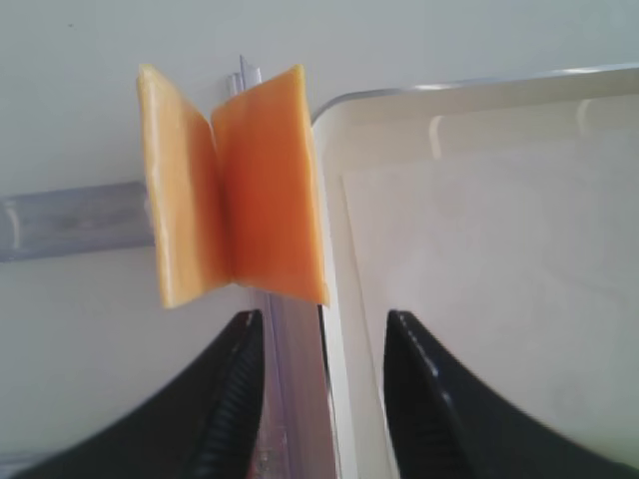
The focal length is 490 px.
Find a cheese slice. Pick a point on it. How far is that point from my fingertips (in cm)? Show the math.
Where the fingertips would meet: at (324, 330), depth: about 12.1 cm
Cheese slice: at (183, 180), depth: about 18.1 cm
Ahead = object depth - fingertip depth = 18.1 - 12.1 = 6.0 cm
Right of the fingertips: about -5.2 cm
Down from the fingertips: about -4.2 cm
Total distance = sqrt(ahead^2 + right^2 + down^2) = sqrt(6.0^2 + (-5.2)^2 + (-4.2)^2) = 9.0 cm
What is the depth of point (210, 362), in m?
0.09
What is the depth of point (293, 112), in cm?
18.0
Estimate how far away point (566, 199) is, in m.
0.26
